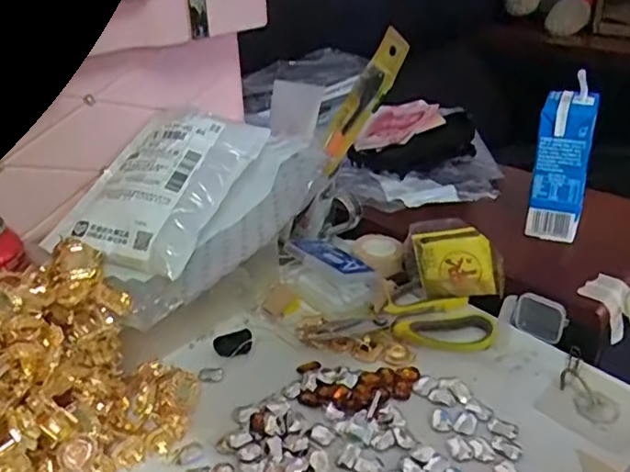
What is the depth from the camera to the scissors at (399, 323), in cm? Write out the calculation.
Edge pixels: (301, 328), (496, 328)
Physical size across the view ≈ 15.1 cm
Size in the image = 496 − 301 = 195 px
Focal length ≈ 580 px
Distance from the camera = focal length × physical size ÷ size in the image = 580 × 15.1 ÷ 195 = 44.9 cm
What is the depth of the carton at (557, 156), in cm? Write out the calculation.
Edge pixels: (578, 70), (550, 241)
Physical size across the view ≈ 13.7 cm
Size in the image = √((578 − 550)² + (241 − 70)²) = 173 px
Distance from the camera = focal length × physical size ÷ size in the image = 580 × 13.7 ÷ 173 = 45.9 cm
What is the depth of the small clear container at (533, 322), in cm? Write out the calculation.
Edge pixels: (503, 300), (564, 328)
Physical size across the view ≈ 4.9 cm
Size in the image = √((564 − 503)² + (328 − 300)²) = 67 px
Distance from the camera = focal length × physical size ÷ size in the image = 580 × 4.9 ÷ 67 = 42.4 cm
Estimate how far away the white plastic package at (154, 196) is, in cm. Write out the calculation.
Edge pixels: (40, 246), (268, 130)
Physical size across the view ≈ 18.7 cm
Size in the image = √((268 − 40)² + (246 − 130)²) = 256 px
Distance from the camera = focal length × physical size ÷ size in the image = 580 × 18.7 ÷ 256 = 42.4 cm
